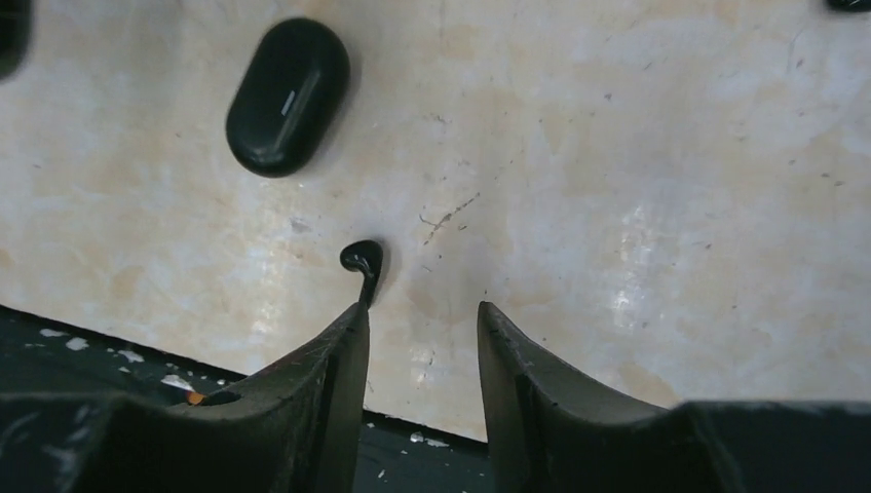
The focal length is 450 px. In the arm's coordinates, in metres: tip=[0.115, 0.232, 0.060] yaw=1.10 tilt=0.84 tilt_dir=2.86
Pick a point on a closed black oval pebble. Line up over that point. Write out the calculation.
Closed black oval pebble: at (288, 95)
Where the gripper would land: (447, 290)
Offset right in the picture ≈ -0.059 m
Offset up in the picture ≈ 0.079 m
Picture right, in the arm's axes = (cos(yaw), sin(yaw)) = (cos(1.10), sin(1.10)) = (0.454, 0.891)
Picture up, in the arm's axes = (-sin(yaw), cos(yaw)) = (-0.891, 0.454)
Move = offset right × picture right + offset up × picture up = -0.059 × (0.454, 0.891) + 0.079 × (-0.891, 0.454) = (-0.097, -0.017) m
New position = tip + move = (0.115, 0.232) + (-0.097, -0.017) = (0.018, 0.215) m
Distance to move = √((-0.097)² + (-0.017)²) = 0.098 m
Lined up to begin with (within 0.02 m)? 0.098 ≥ 0.02, so no
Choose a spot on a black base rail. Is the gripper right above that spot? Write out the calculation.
Black base rail: at (123, 359)
Where the gripper would land: (447, 290)
Offset right in the picture ≈ -0.168 m
Offset up in the picture ≈ -0.042 m
Picture right, in the arm's axes = (cos(yaw), sin(yaw)) = (cos(1.10), sin(1.10)) = (0.454, 0.891)
Picture up, in the arm's axes = (-sin(yaw), cos(yaw)) = (-0.891, 0.454)
Move = offset right × picture right + offset up × picture up = -0.168 × (0.454, 0.891) + (-0.042) × (-0.891, 0.454) = (-0.039, -0.169) m
New position = tip + move = (0.115, 0.232) + (-0.039, -0.169) = (0.076, 0.063) m
Distance to move = √((-0.039)² + (-0.169)²) = 0.173 m
Lined up (within 0.02 m)? 0.173 ≥ 0.02, so no
